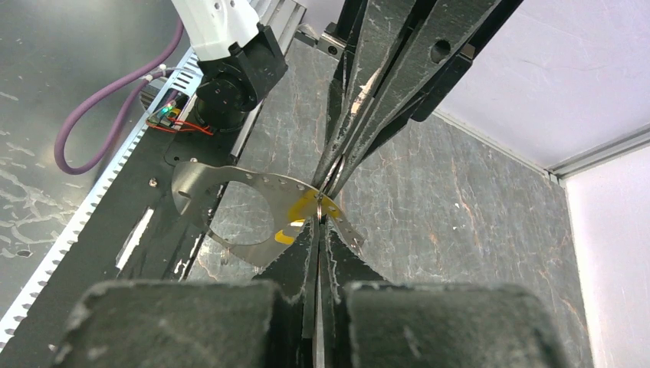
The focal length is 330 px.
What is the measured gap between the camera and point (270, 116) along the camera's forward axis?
1.649ft

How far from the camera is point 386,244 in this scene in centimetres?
49.9

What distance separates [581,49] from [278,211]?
67.5 centimetres

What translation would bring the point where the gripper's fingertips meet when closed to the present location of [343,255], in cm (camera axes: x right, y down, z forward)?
(0.7, 0.4, -5.4)

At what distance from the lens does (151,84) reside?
441 mm

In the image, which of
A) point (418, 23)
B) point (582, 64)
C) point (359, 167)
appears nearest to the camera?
point (418, 23)

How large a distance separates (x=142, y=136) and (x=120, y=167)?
4.8cm

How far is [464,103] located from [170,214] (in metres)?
0.640

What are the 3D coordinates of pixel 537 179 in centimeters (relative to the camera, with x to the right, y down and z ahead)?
(47.9, -1.2, 73.6)

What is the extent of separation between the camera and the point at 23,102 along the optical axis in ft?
1.205

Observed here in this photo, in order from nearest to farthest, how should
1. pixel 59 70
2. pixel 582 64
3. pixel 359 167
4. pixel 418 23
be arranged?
pixel 418 23 < pixel 59 70 < pixel 359 167 < pixel 582 64

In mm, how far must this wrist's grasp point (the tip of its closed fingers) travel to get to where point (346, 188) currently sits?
362

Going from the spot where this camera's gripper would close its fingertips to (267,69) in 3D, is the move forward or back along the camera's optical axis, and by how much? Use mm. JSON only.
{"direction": "forward", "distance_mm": 213}

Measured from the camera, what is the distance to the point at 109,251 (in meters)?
0.346

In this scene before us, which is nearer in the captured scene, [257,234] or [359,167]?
[257,234]

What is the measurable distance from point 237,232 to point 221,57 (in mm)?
204

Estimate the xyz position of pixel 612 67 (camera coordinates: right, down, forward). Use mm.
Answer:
(514, -209, 586)

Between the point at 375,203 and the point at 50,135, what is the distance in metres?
0.424

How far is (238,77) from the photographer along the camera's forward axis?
1.117 feet

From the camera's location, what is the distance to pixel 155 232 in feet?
1.222

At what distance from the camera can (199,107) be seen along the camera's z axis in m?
0.419

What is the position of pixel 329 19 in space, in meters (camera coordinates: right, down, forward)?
(0.013, -0.317, 0.632)

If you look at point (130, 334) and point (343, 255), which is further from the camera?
point (343, 255)

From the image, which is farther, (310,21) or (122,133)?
(310,21)

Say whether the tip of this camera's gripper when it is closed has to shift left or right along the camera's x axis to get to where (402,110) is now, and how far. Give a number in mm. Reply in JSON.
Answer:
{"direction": "right", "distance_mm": 40}

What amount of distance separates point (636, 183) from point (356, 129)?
810 mm

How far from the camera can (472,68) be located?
65.7 cm
